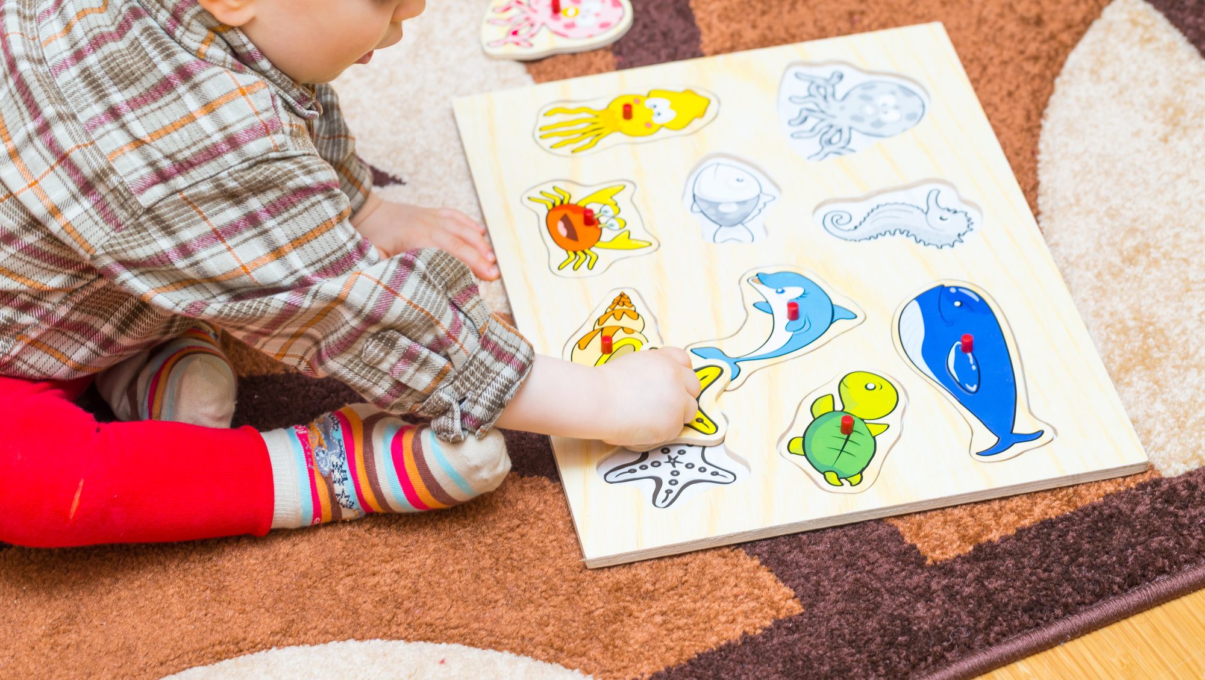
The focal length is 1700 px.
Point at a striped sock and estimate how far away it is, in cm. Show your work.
Pixel: (373, 467)
Edges: (272, 471), (508, 462)
Apparent size = sqrt((508 - 272)^2 + (471 - 462)^2) = 236 px
Actual size ≈ 11.5 cm
Distance from the camera = focal length * actual size / apparent size = 1700 * 11.5 / 236 = 82.8 cm
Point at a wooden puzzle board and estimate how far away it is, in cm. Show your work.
Pixel: (807, 250)
Edges: (465, 149), (1145, 457)
Apparent size = sqrt((1145 - 465)^2 + (457 - 149)^2) = 747 px
Actual size ≈ 39.7 cm
Distance from the camera = focal length * actual size / apparent size = 1700 * 39.7 / 747 = 90.3 cm
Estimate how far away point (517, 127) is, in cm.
98.1
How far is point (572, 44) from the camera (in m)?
1.020
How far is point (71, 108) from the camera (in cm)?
73.7
